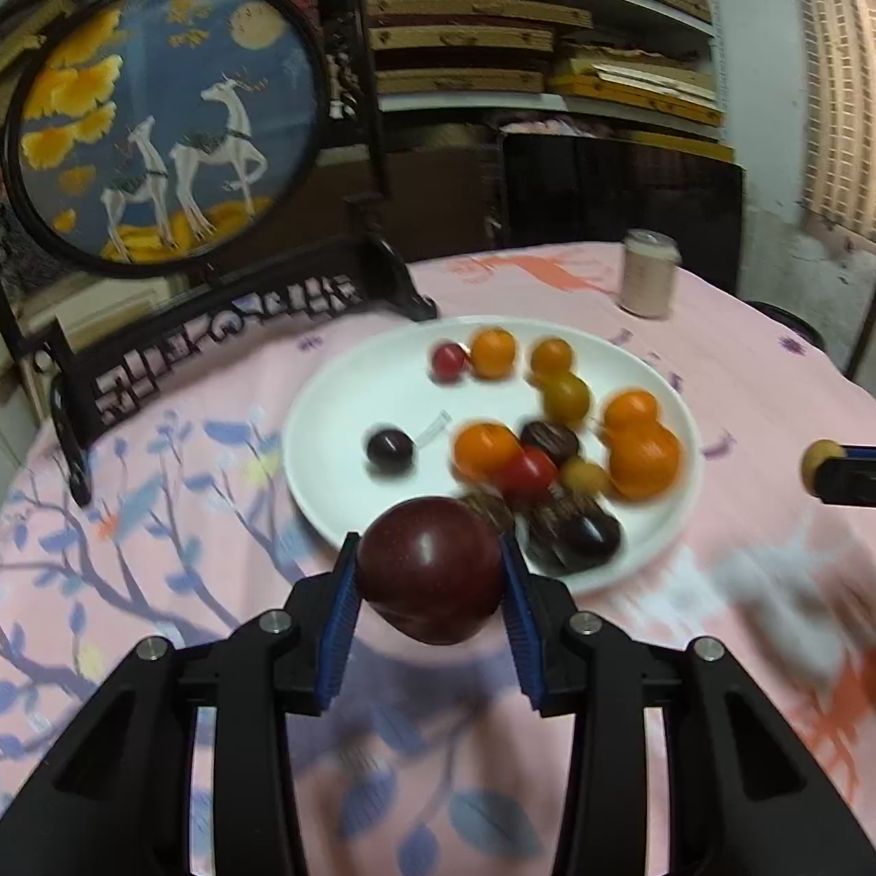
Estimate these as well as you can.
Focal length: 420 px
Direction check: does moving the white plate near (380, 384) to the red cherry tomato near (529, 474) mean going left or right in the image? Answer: right
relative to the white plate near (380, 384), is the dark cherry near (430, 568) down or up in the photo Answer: down
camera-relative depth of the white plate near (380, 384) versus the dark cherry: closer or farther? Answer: farther
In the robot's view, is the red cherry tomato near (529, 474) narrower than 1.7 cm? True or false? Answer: false
